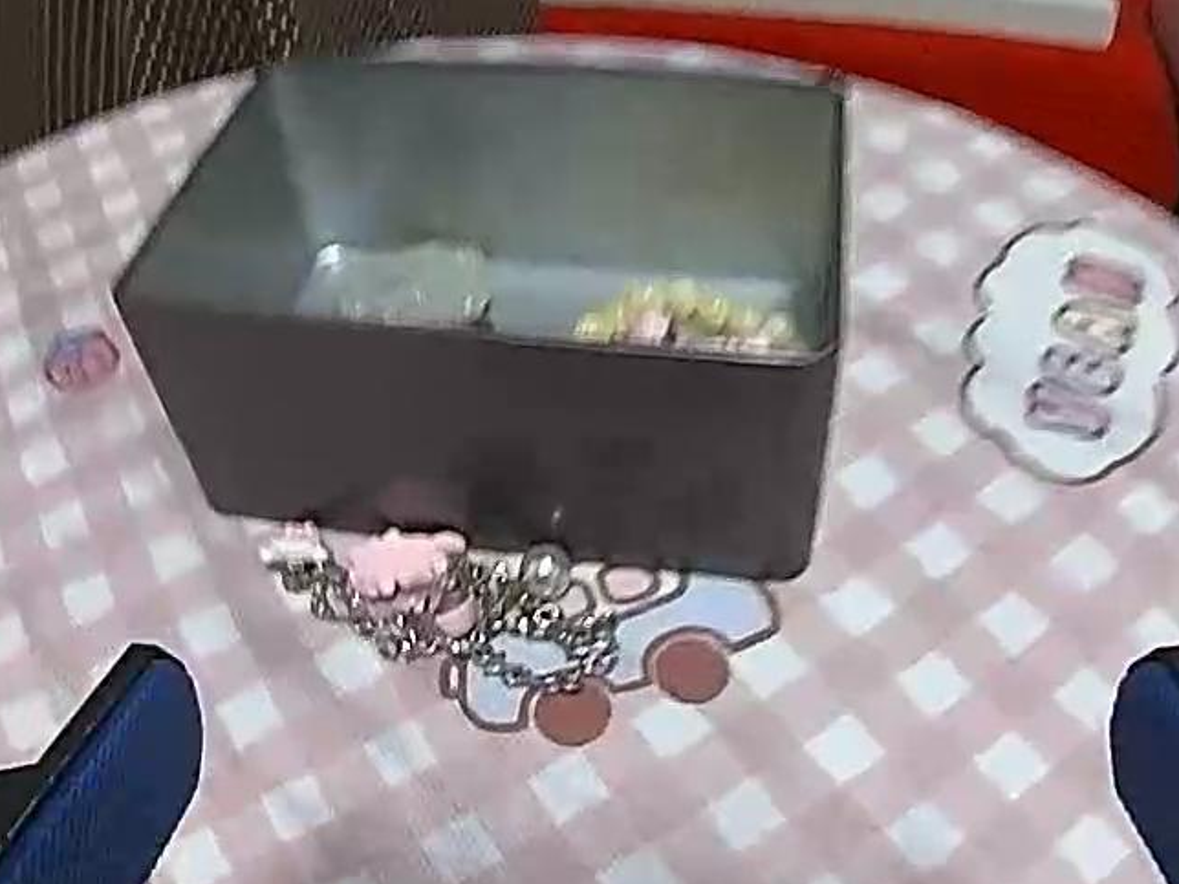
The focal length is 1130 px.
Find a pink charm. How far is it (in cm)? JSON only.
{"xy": [394, 566], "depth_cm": 23.6}
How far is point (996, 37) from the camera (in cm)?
108.1
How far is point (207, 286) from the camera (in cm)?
24.4
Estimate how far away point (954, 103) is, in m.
1.110
